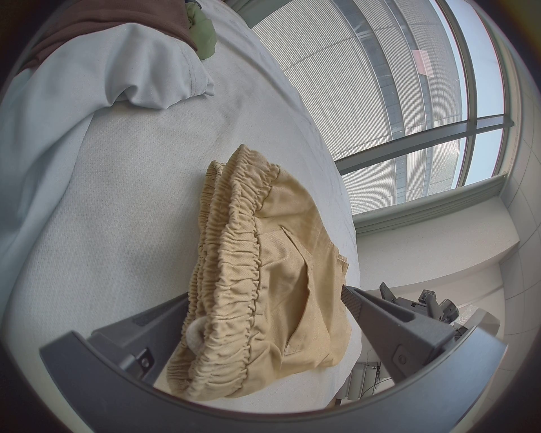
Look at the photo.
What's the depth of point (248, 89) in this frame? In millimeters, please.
approximately 225 mm
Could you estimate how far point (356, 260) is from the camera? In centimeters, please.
approximately 86.8 cm
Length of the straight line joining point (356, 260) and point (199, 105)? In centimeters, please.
approximately 106.9 cm
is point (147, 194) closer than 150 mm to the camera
yes
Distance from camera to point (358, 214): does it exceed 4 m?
no
